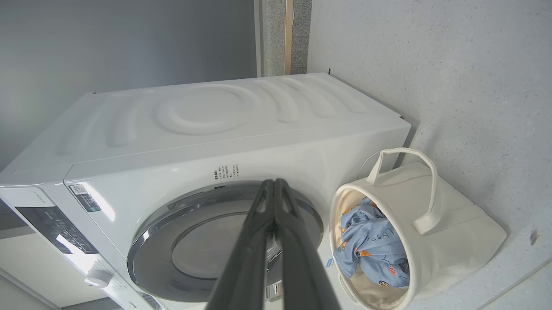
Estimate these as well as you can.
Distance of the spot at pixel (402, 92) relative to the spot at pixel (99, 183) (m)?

0.741 meters.

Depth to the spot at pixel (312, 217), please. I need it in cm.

54.6 centimeters.

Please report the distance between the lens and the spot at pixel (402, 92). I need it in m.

0.576 meters.

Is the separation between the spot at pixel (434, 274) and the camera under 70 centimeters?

Yep.

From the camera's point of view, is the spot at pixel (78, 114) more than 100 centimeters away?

Nope.

